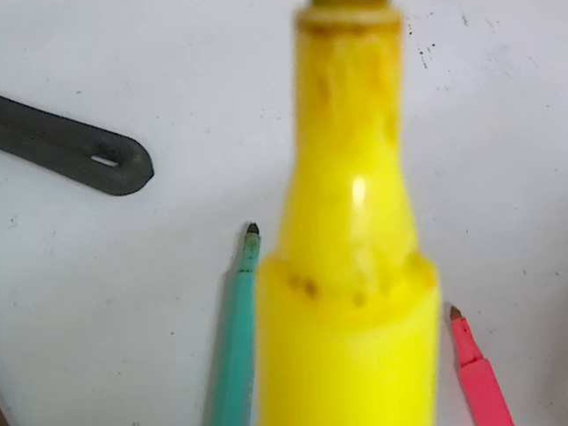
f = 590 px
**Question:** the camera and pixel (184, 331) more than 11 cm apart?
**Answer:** Yep.

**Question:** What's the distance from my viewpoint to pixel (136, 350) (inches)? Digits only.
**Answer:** 9.9

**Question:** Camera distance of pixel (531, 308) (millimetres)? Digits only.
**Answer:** 288

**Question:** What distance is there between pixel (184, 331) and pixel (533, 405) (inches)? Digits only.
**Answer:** 6.2

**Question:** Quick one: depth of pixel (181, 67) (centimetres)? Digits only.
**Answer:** 31.9

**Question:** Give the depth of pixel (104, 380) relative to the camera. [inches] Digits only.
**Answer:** 9.6

